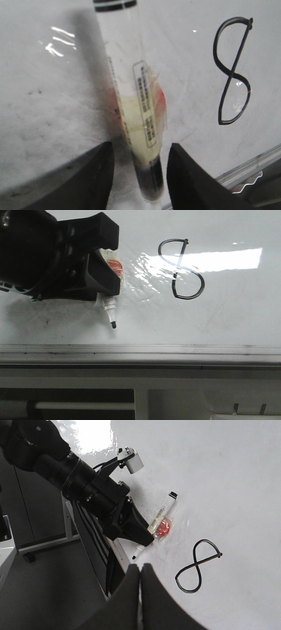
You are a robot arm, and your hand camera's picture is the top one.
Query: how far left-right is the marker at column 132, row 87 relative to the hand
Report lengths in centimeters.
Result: Left 0.3 cm.
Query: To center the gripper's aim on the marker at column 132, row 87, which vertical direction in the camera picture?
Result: Up.
